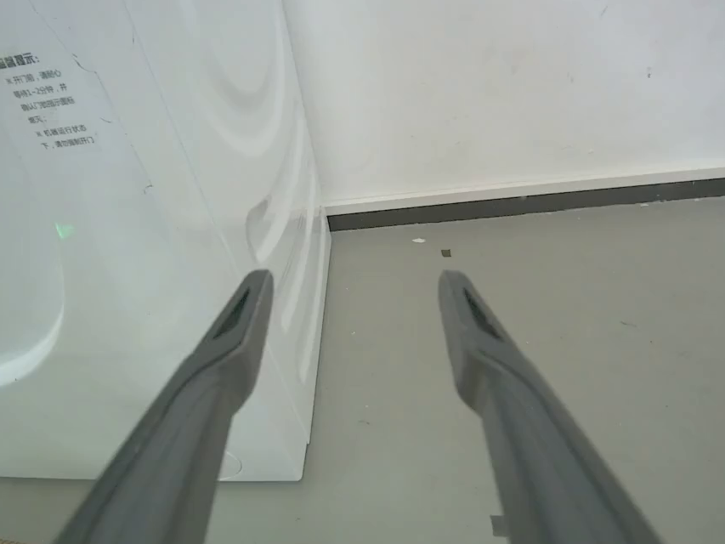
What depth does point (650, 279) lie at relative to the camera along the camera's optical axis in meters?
0.681

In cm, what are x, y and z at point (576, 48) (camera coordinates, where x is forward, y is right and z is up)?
(64.2, 33.3, 34.8)

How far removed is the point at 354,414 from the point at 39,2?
1.734ft

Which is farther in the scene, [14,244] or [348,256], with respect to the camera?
[348,256]

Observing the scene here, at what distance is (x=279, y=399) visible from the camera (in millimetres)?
415

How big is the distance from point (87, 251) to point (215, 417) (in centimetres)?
23.6

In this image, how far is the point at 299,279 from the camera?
553mm

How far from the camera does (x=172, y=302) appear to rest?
28.2 cm

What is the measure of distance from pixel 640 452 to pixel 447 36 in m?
0.620

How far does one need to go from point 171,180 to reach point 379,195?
599 millimetres

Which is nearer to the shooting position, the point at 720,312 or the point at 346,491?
the point at 346,491

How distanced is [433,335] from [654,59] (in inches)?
22.05

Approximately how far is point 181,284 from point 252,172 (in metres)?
0.162

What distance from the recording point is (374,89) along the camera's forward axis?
68.4 cm

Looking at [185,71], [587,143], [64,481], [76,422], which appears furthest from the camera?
[587,143]

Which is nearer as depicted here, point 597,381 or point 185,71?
point 185,71

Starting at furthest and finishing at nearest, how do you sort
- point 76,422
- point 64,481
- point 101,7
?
point 64,481 → point 76,422 → point 101,7

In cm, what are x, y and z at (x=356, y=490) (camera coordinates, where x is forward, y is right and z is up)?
(50.2, -0.8, -26.0)

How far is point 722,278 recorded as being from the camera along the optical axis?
664 millimetres

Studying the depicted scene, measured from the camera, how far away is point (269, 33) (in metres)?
0.502

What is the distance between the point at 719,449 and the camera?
48.2 centimetres

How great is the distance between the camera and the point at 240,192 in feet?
1.184

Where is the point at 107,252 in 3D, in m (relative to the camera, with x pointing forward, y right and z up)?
(0.253, -0.159, 0.012)
